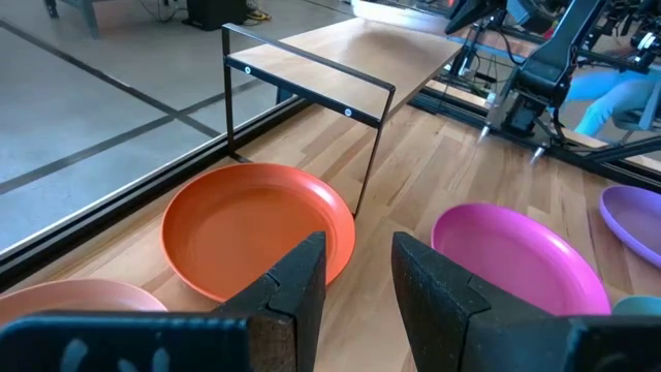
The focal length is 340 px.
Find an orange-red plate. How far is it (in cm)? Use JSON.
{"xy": [251, 208], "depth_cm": 39.9}
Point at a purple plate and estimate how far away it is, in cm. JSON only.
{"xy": [630, 207], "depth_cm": 54.9}
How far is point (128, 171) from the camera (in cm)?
166.7
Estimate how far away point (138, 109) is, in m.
2.145
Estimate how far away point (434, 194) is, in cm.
49.3
